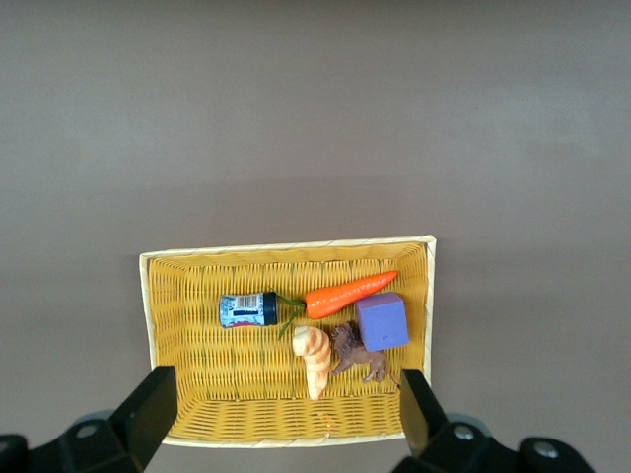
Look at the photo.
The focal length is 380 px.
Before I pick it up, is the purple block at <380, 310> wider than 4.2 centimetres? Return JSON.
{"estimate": true}
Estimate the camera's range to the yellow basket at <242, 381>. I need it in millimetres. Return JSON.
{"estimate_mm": 585}
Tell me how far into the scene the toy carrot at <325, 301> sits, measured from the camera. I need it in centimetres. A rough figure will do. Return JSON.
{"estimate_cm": 54}
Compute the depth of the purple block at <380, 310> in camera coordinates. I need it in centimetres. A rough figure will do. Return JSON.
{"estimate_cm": 51}
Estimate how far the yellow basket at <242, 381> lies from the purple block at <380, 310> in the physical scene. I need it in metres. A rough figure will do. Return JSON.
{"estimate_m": 0.25}
